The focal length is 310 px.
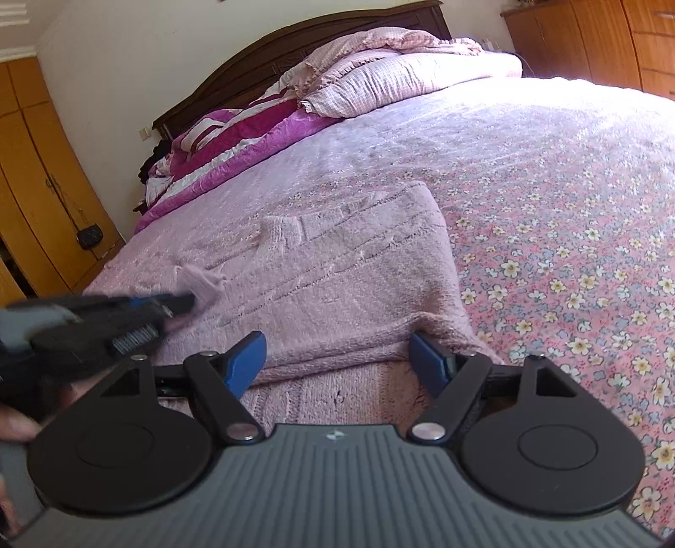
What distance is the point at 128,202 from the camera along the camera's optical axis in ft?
7.25

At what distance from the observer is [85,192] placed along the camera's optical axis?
6.567 ft

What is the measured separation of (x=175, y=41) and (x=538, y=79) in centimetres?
218.6

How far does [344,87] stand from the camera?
104.2 cm

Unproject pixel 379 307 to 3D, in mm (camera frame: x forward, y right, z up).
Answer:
(176, 23, -25)

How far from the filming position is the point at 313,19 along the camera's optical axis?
1555 millimetres

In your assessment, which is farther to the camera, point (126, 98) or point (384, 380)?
point (126, 98)

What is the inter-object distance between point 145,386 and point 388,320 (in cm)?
12.5

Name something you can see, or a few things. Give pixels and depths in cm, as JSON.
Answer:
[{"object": "pink knitted sweater", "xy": [338, 278], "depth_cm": 21.6}, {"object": "pink floral bedspread", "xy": [569, 235], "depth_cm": 16.8}, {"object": "dark wooden headboard", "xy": [295, 46], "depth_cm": 164.1}, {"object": "pale checked quilt", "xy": [400, 80], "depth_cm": 102.9}]

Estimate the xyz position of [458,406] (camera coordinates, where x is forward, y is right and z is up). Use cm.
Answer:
(6.4, 2.8, -3.3)

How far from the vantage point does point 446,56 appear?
101.6cm

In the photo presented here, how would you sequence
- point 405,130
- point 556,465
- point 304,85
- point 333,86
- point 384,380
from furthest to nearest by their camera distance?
point 304,85 > point 333,86 > point 405,130 > point 384,380 > point 556,465

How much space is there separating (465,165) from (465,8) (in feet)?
7.02

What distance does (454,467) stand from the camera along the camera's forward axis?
0.04m

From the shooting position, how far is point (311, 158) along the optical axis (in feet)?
2.38

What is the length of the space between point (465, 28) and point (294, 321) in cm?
232.8

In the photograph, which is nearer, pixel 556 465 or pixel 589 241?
pixel 556 465

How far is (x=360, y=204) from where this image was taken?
303 mm
